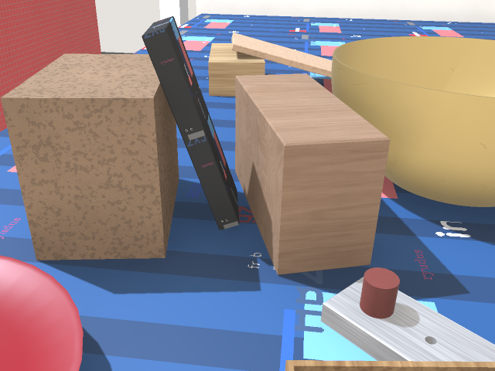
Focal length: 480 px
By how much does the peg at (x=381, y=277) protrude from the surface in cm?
1.5 cm
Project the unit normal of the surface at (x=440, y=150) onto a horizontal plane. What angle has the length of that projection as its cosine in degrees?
15 degrees
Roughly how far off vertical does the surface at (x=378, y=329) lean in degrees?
90 degrees
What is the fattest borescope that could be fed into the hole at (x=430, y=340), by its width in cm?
0.4 cm
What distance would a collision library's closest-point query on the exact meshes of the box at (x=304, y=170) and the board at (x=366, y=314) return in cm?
1.7 cm
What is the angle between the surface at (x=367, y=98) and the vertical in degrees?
6 degrees
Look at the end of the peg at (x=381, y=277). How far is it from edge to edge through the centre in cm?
1.4 cm
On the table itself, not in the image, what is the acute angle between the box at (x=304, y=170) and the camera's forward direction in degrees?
12 degrees
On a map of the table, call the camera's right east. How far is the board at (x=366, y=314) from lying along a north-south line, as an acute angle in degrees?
42 degrees
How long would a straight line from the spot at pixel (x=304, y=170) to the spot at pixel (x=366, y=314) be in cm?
6.4 cm
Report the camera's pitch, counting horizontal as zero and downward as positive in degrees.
27 degrees
